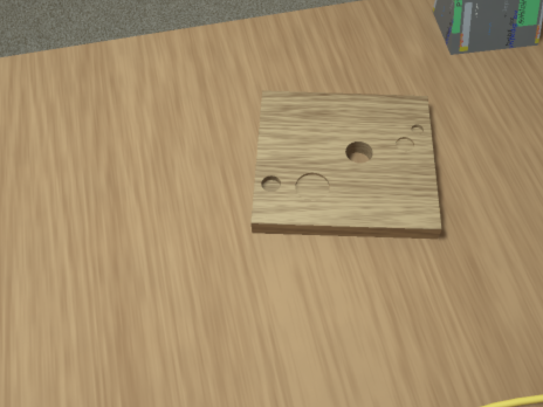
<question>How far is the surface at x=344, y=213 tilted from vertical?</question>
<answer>90 deg</answer>
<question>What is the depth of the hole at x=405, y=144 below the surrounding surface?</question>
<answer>0.3 centimetres</answer>
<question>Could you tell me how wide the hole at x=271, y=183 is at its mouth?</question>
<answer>1.9 centimetres</answer>
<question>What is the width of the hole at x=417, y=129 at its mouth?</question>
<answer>1.3 centimetres</answer>
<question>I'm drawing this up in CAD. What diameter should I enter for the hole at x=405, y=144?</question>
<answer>1.8 centimetres</answer>
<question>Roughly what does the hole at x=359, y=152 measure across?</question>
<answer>2.7 centimetres</answer>
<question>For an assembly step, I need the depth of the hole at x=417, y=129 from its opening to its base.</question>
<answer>0.4 centimetres</answer>
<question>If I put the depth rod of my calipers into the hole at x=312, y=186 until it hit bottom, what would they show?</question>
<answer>0.3 centimetres</answer>
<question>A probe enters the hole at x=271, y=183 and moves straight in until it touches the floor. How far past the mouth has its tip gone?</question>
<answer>0.8 centimetres</answer>
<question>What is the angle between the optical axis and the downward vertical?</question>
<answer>33 deg</answer>
